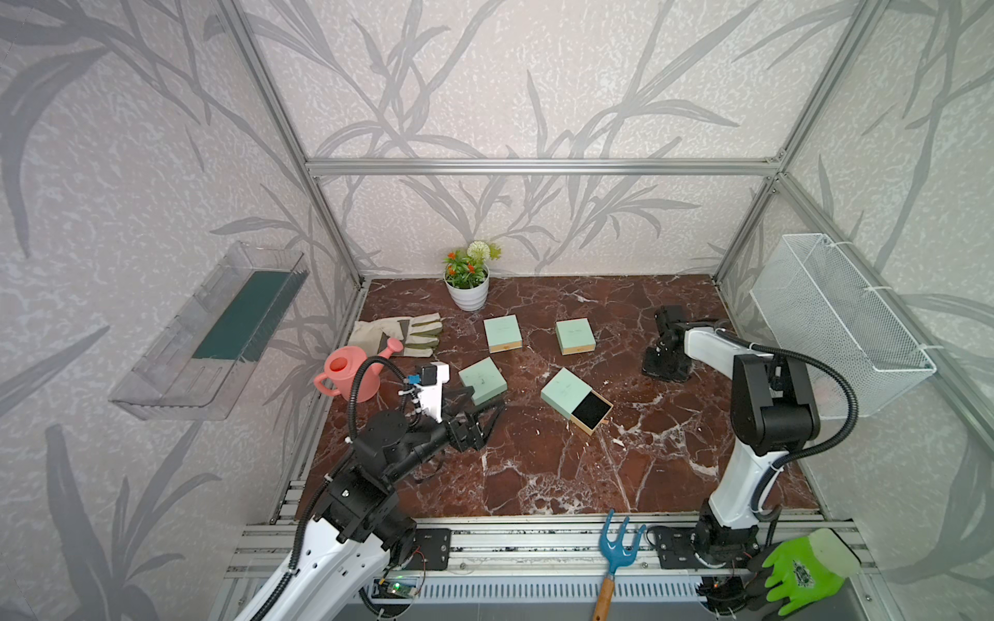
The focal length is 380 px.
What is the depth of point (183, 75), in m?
0.641
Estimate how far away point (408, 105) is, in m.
0.869
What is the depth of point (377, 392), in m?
0.978
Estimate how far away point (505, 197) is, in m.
1.058
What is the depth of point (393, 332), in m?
1.077
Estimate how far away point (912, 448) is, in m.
0.666
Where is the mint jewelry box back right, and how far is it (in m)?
(575, 336), 1.055 m
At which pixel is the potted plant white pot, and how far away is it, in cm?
(474, 298), 109.5 cm
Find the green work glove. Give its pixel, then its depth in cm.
(808, 569), 71.5 cm
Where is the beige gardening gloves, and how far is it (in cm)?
(419, 335), 107.9 cm
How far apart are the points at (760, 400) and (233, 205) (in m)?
0.988
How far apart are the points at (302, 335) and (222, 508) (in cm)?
40.8
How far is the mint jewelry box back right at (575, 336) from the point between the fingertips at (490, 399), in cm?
43.4
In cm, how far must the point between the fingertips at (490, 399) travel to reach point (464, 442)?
10.2
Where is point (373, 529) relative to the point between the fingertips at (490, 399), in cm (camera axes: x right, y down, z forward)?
-14.9, 14.3, -15.6
